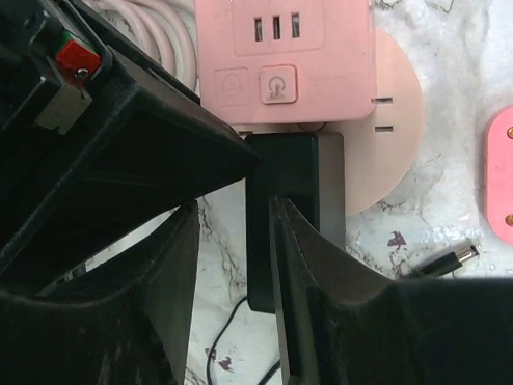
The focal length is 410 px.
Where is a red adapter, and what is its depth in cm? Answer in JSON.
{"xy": [286, 30], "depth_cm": 13.3}
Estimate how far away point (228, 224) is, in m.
0.246
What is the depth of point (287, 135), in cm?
15.6
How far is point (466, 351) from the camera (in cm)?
3.1
